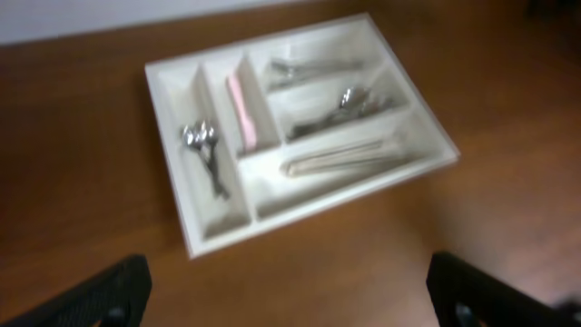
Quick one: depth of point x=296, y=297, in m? Roughly 0.420 m.
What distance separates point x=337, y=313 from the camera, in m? Approximately 0.417 m.
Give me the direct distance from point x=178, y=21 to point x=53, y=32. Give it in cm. Roughly 23.2 cm in a straight line.
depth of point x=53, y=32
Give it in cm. About 56.0 cm from the camera.
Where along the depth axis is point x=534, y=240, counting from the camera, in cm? I'd estimate 48.1 cm.
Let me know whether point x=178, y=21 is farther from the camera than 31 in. no
